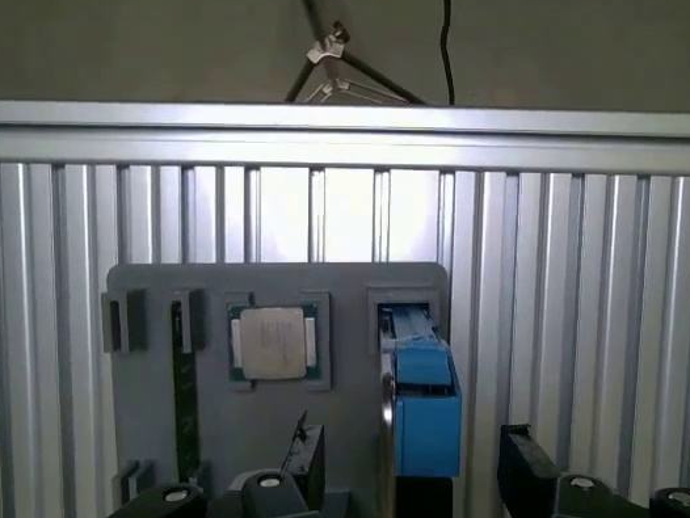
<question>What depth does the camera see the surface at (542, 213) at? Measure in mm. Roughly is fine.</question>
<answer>313</answer>
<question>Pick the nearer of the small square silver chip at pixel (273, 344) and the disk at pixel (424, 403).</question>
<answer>disk</answer>
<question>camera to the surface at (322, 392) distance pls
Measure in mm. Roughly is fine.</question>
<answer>311</answer>
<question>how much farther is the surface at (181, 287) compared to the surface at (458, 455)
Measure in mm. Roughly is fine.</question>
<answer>148</answer>
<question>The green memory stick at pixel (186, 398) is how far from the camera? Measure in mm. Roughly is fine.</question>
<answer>302</answer>
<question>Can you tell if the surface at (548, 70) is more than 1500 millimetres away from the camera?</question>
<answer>no</answer>
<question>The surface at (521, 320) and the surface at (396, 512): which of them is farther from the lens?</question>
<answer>surface at (521, 320)</answer>
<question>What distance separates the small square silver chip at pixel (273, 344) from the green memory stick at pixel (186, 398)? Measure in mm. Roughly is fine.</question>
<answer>60</answer>
